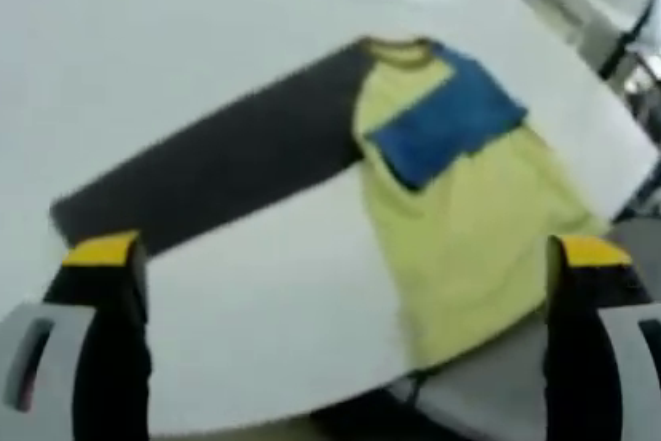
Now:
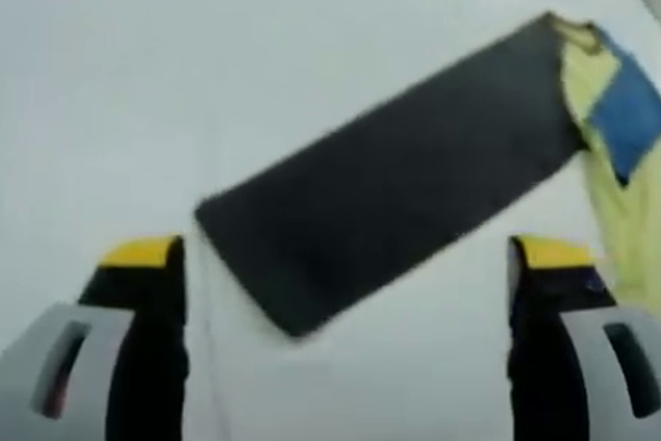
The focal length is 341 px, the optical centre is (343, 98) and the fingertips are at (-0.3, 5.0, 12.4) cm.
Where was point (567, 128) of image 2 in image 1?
[348, 143]
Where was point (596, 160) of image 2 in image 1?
[372, 170]
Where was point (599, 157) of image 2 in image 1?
[375, 167]
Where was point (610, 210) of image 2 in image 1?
[386, 213]
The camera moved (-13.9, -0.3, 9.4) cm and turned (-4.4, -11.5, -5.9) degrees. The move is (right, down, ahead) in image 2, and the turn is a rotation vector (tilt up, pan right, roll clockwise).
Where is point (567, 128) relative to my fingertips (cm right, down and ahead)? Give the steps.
In image 1: (348, 143)
Lens distortion: too large to triangulate
Depth by eye ≈ 27.5 cm
Right of the camera ≈ 21.5 cm
Down from the camera ≈ 2.9 cm
From the fingertips = (right, down, depth) - fingertips = (21.5, 2.9, 27.5) - (-0.3, 5.0, 12.4) = (21.8, -2.1, 15.1) cm
Between the fingers? no
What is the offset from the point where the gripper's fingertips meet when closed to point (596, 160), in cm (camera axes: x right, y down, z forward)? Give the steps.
In image 1: (372, 170)
Lens distortion: too large to triangulate
Depth by eye ≈ 25.0 cm
Right of the camera ≈ 23.6 cm
Down from the camera ≈ 5.8 cm
From the fingertips = (right, down, depth) - fingertips = (23.6, 5.8, 25.0) - (-0.3, 5.0, 12.4) = (23.9, 0.8, 12.6) cm
Between the fingers? no
